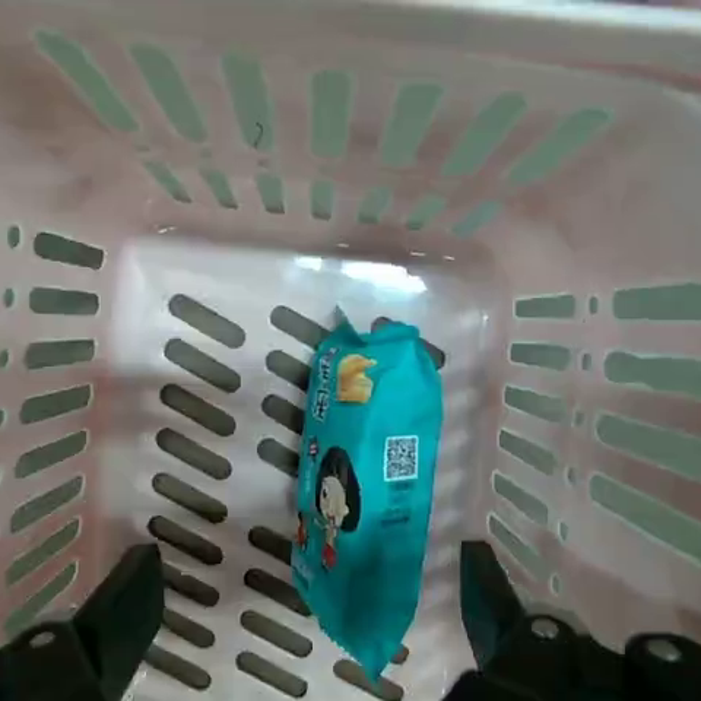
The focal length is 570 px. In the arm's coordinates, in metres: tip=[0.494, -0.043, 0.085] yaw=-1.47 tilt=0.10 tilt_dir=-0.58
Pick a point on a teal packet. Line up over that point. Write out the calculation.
Teal packet: pixel (367, 482)
Going straight down, the gripper lands at: (315, 501)
Gap right in the image ≈ 0.017 m
Gap up in the image ≈ 0.010 m
Image right, in the arm's axes = (cos(yaw), sin(yaw)) = (cos(-1.47), sin(-1.47)) = (0.101, -0.995)
Image up, in the arm's axes = (-sin(yaw), cos(yaw)) = (0.995, 0.101)
Move = gap right * image right + gap up * image up = 0.017 * (0.101, -0.995) + 0.010 * (0.995, 0.101) = (0.012, -0.016) m
Goal = tip + move = (0.494, -0.043) + (0.012, -0.016) = (0.506, -0.059) m
Length of the move = sqrt(0.012^2 + (-0.016)^2) = 0.02000 m
Lined up before moving (within 0.02 m)? 0.02000 >= 0.02, so no
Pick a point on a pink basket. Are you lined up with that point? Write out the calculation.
Pink basket: pixel (638, 190)
Going straight down, the gripper lands at: (315, 501)
Gap right in the image ≈ 0.073 m
Gap up in the image ≈ 0.091 m
Image right, in the arm's axes = (cos(yaw), sin(yaw)) = (cos(-1.47), sin(-1.47)) = (0.101, -0.995)
Image up, in the arm's axes = (-sin(yaw), cos(yaw)) = (0.995, 0.101)
Move = gap right * image right + gap up * image up = 0.073 * (0.101, -0.995) + 0.091 * (0.995, 0.101) = (0.098, -0.063) m
Goal = tip + move = (0.494, -0.043) + (0.098, -0.063) = (0.592, -0.106) m
Length of the move = sqrt(0.098^2 + (-0.063)^2) = 0.117 m
Lined up (within 0.02 m)? 0.117 >= 0.02, so no
